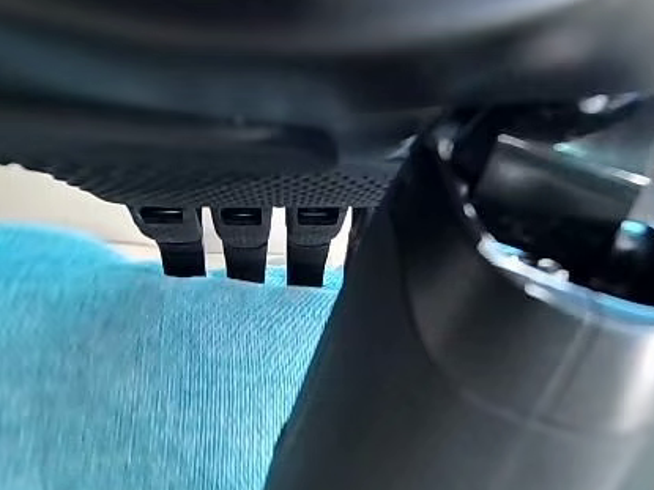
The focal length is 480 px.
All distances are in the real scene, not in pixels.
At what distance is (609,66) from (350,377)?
0.06m

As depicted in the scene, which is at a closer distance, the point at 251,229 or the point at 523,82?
the point at 523,82

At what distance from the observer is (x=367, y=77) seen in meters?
0.06

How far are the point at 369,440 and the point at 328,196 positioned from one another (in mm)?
47

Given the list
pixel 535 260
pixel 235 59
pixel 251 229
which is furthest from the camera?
pixel 251 229

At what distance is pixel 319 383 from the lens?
0.09 m

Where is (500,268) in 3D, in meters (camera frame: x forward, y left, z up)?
(0.061, -0.022, -0.003)

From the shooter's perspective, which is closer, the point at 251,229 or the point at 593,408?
the point at 593,408

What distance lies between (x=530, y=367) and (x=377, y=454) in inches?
1.11

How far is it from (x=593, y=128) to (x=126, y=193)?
0.266 ft

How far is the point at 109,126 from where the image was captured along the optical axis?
0.194ft

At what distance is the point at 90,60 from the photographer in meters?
0.05

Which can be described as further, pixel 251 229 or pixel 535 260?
pixel 251 229

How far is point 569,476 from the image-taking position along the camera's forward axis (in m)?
0.07

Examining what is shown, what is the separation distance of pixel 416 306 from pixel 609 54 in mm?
38

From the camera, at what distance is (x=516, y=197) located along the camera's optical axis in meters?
0.07

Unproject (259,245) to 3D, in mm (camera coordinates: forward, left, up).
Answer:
(132, 19, 0)

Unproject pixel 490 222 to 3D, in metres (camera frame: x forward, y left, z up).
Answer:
(0.074, -0.024, 0.003)

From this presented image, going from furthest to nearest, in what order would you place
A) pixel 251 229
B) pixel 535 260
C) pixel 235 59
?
pixel 251 229
pixel 535 260
pixel 235 59

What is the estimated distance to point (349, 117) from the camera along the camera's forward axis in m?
0.06

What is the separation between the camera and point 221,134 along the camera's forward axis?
2.41 inches

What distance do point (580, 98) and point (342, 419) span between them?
58mm

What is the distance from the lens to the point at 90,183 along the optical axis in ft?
0.28
